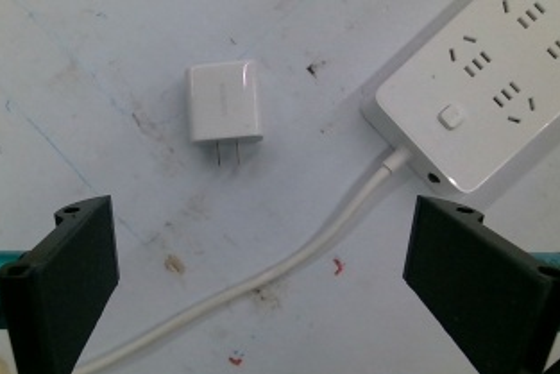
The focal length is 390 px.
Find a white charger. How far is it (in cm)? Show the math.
Location: (222, 88)
Endpoints: (219, 62), (227, 144)
Apparent size = sqrt((227 - 219)^2 + (144 - 62)^2) = 82 px
True size: about 5.1 cm
Distance from the camera = focal length * true size / apparent size = 390 * 5.1 / 82 = 24.3 cm
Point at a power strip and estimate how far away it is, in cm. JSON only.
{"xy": [466, 102], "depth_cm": 23.4}
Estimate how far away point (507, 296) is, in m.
0.074
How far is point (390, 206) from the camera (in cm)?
26.5
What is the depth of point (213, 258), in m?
0.271
